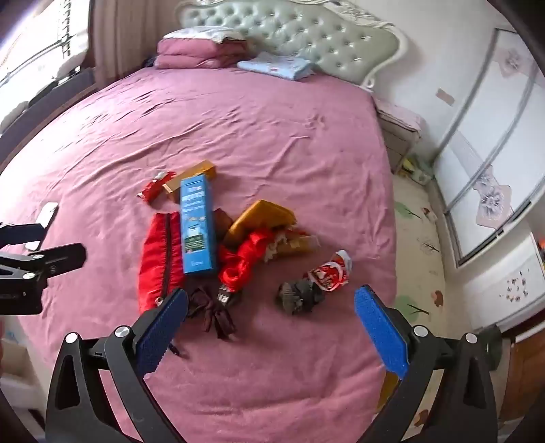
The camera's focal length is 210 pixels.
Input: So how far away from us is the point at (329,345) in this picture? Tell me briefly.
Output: Looks like 0.30m.
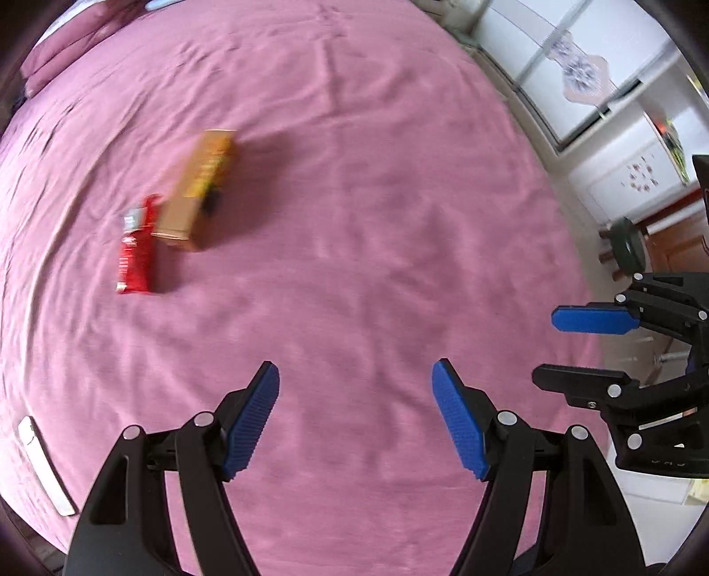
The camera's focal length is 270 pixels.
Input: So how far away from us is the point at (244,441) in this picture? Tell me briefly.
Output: Looks like 0.07m.
